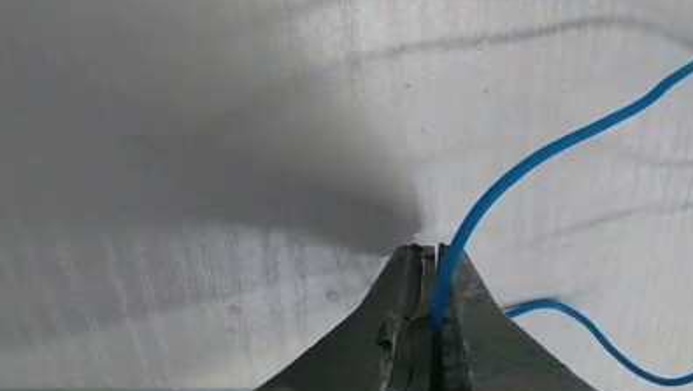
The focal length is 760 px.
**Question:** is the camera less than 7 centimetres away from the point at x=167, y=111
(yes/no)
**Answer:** No

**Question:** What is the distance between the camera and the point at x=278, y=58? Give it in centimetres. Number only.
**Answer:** 12.0

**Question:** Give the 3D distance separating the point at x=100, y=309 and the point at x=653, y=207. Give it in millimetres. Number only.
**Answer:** 122

